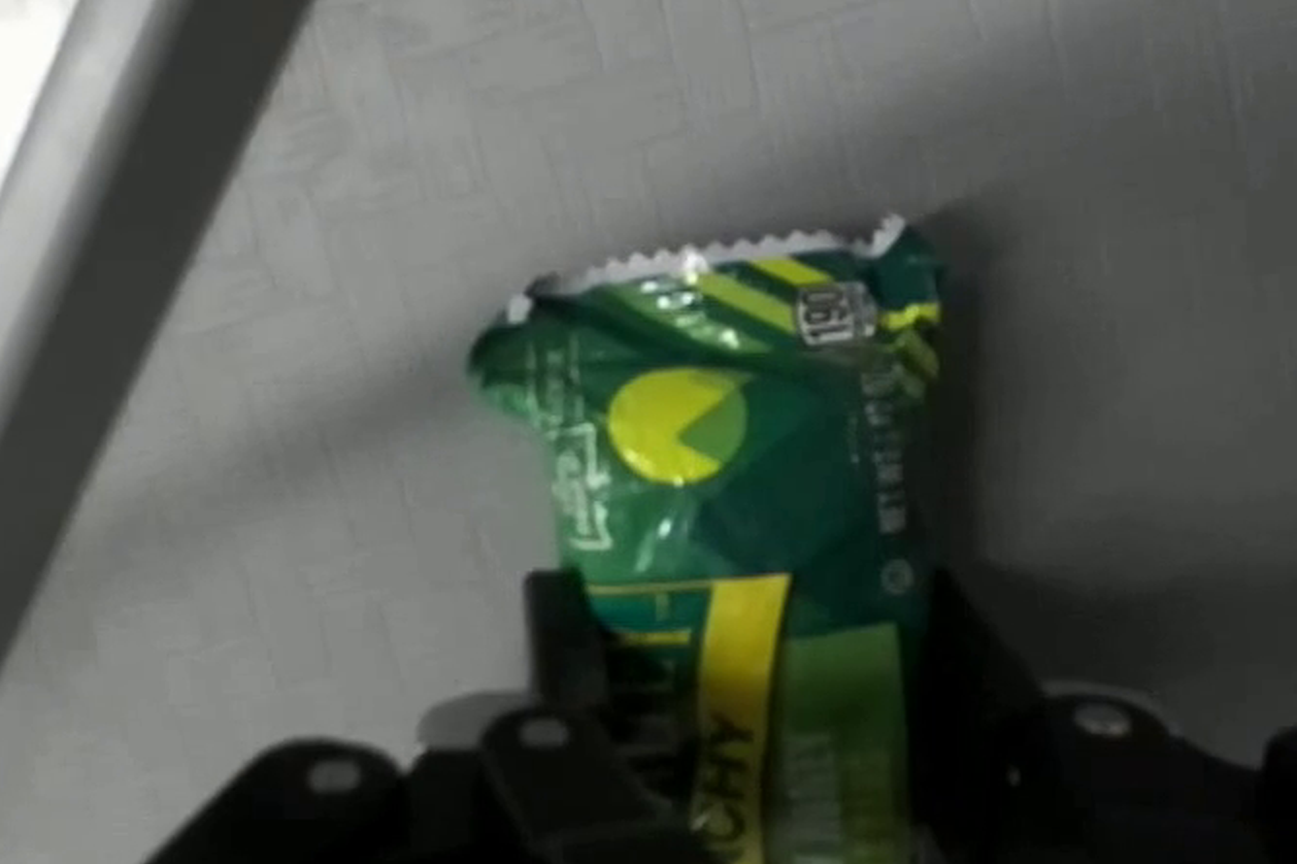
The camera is 0.177 m above the work surface.
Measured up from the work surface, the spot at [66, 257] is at 0.018 m.
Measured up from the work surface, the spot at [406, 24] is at 0.000 m.
